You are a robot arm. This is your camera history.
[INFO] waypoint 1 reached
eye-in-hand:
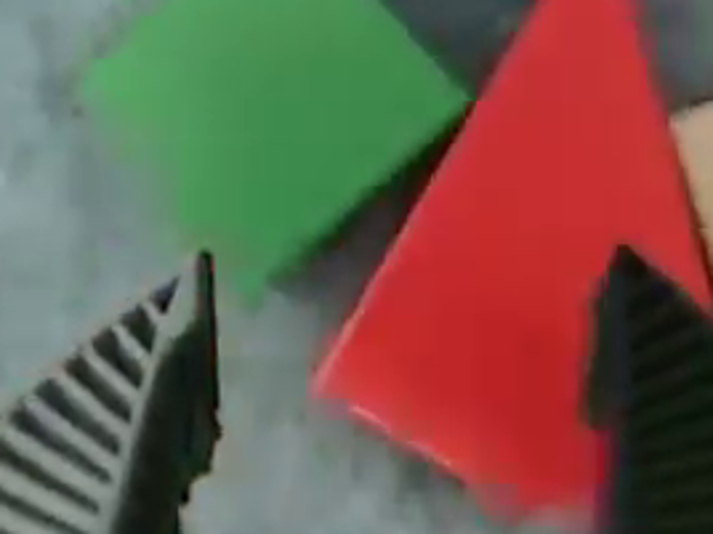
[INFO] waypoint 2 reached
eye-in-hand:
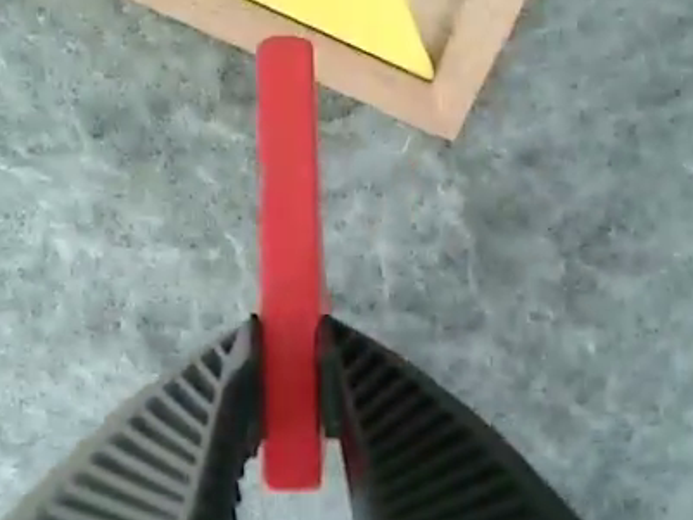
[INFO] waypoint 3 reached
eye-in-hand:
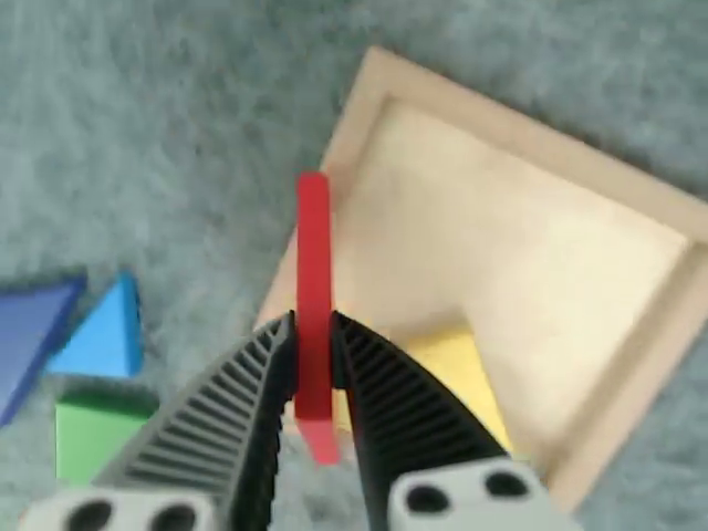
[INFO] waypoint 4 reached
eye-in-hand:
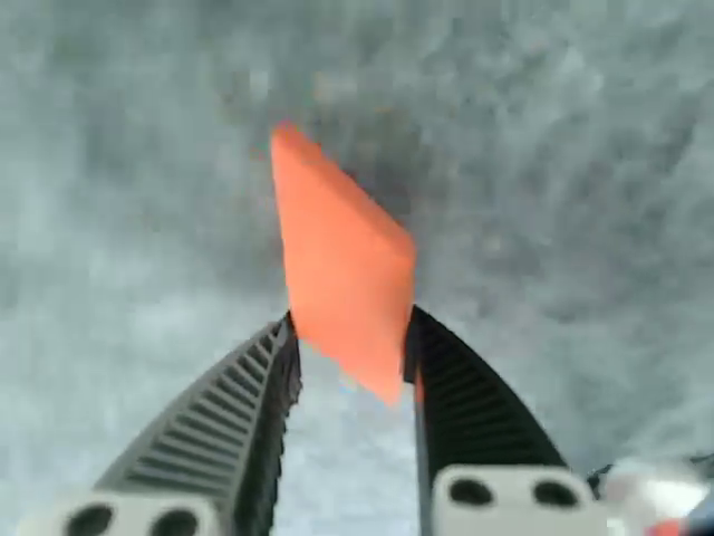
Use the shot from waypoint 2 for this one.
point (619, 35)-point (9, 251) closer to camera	point (619, 35)
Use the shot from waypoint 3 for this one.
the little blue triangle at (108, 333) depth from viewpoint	16.9 cm
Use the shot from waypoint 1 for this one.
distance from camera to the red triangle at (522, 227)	14.4 cm
